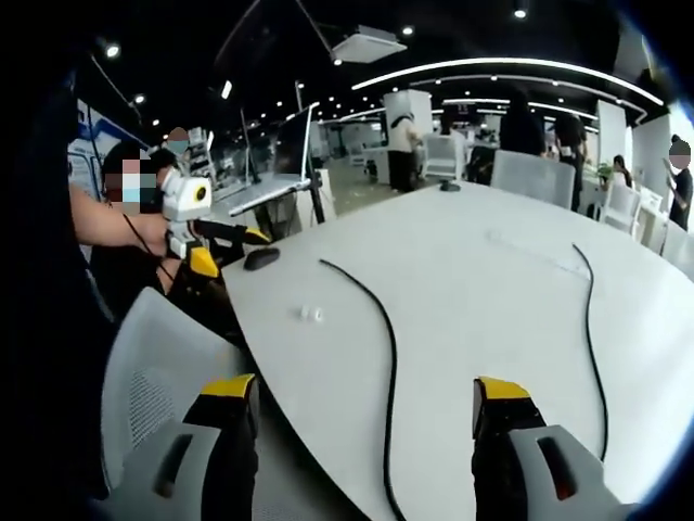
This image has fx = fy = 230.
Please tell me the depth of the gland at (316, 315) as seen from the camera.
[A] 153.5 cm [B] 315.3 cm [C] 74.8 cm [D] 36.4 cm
D

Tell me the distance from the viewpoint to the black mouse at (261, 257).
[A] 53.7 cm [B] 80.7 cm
A

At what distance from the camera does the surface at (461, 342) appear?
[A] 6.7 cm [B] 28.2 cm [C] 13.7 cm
B

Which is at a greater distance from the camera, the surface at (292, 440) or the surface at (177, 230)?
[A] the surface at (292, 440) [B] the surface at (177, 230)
B

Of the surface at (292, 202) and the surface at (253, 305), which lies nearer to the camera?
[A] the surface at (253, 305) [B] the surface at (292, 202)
A

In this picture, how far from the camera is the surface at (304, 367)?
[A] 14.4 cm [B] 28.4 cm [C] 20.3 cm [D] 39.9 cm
B

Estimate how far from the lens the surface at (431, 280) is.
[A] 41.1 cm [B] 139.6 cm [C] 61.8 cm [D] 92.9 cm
A

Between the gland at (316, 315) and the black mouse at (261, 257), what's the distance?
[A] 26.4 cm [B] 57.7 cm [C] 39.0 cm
A

